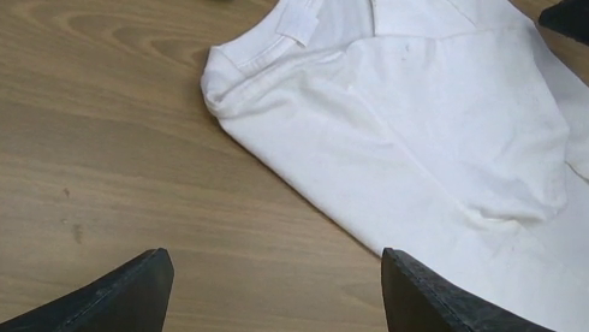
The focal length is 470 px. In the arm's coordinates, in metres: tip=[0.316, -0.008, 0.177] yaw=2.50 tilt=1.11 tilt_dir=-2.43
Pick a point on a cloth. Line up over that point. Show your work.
Cloth: pixel (393, 88)
Spot straight below the gripper: (184, 273)
Gap right in the picture ≈ 0.154 m
Gap up in the picture ≈ 0.144 m
Picture right, in the arm's axes = (cos(yaw), sin(yaw)) = (cos(2.50), sin(2.50)) = (-0.801, 0.598)
Picture up, in the arm's axes = (-sin(yaw), cos(yaw)) = (-0.598, -0.801)
Move = gap right * picture right + gap up * picture up = 0.154 * (-0.801, 0.598) + 0.144 * (-0.598, -0.801) = (-0.209, -0.023) m
Goal = tip + move = (0.316, -0.008) + (-0.209, -0.023) = (0.107, -0.031) m
Distance to move = sqrt((-0.209)^2 + (-0.023)^2) = 0.210 m
Lined up before moving (within 0.02 m)? 0.210 >= 0.02, so no
